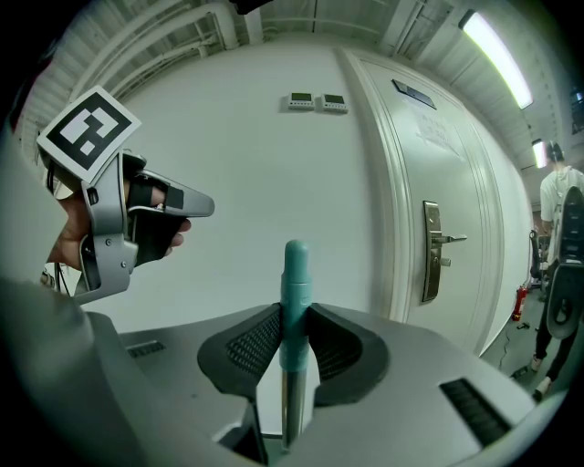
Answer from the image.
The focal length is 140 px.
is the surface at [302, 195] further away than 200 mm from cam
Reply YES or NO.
YES

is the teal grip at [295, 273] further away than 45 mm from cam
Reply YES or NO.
YES

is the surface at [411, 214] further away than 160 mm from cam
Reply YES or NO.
YES

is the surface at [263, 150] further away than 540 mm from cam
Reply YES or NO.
NO

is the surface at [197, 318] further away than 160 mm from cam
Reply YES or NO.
YES

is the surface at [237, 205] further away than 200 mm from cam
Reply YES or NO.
YES

